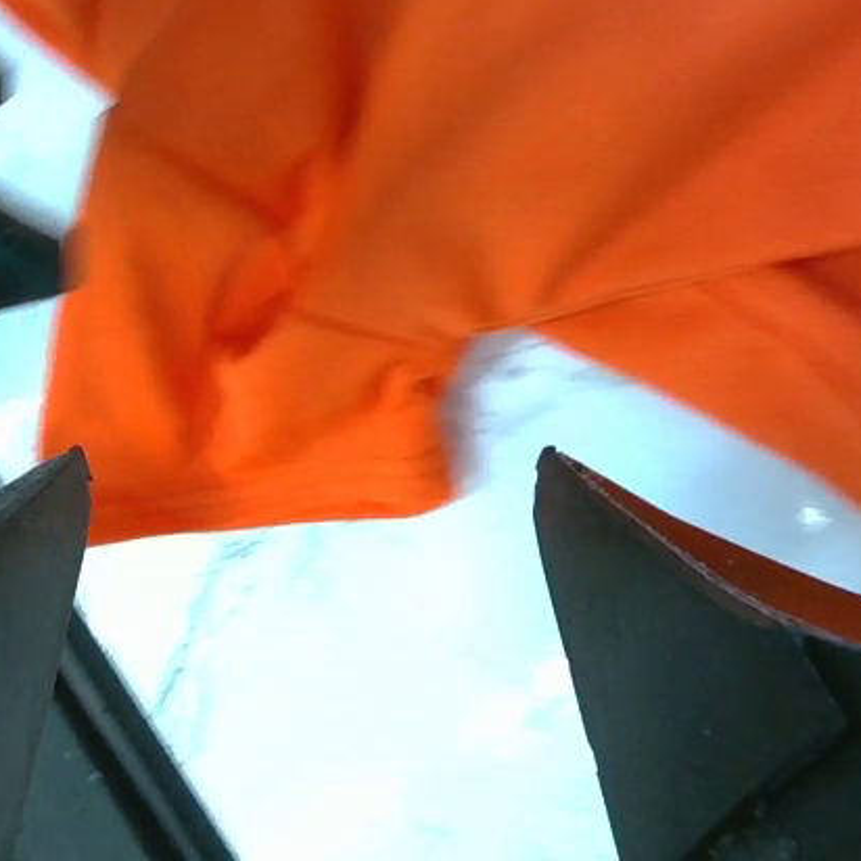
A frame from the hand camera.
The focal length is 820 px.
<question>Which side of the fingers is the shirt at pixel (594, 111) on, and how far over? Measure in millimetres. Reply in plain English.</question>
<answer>Something like 66 millimeters right.</answer>
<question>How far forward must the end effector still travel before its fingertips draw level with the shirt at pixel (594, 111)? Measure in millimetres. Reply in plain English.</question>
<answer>Around 85 millimeters to go.</answer>
